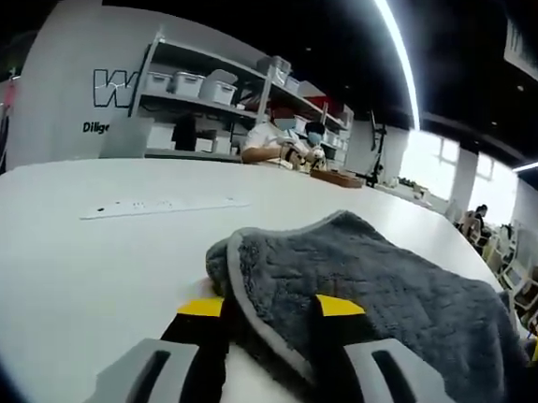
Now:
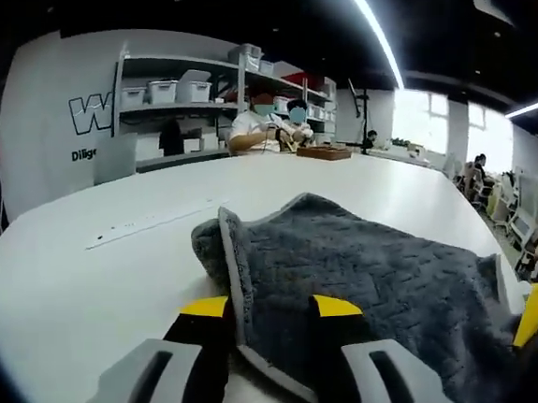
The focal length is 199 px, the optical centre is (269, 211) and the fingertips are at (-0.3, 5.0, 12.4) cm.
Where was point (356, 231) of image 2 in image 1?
[391, 257]
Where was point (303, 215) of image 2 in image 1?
[342, 231]
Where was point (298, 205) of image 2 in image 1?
[338, 220]
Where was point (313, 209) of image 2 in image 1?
[351, 228]
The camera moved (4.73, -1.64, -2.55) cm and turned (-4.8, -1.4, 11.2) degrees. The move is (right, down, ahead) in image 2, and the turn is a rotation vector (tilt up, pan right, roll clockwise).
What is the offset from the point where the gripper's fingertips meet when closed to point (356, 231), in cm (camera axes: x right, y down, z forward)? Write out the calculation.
In image 1: (391, 257)
Lens distortion: too large to triangulate
Estimated depth ≈ 23.3 cm
Right of the camera ≈ 10.9 cm
Down from the camera ≈ 2.5 cm
Offset = (right, down, depth) - fingertips = (10.9, 2.5, 23.3) - (-0.3, 5.0, 12.4) = (11.2, -2.5, 10.9) cm
Between the fingers? no
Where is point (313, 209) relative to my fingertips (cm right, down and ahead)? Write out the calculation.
In image 1: (351, 228)
Lens distortion: too large to triangulate
Estimated depth ≈ 27.8 cm
Right of the camera ≈ 6.3 cm
Down from the camera ≈ -0.2 cm
Offset = (right, down, depth) - fingertips = (6.3, -0.2, 27.8) - (-0.3, 5.0, 12.4) = (6.6, -5.2, 15.4) cm
Between the fingers? no
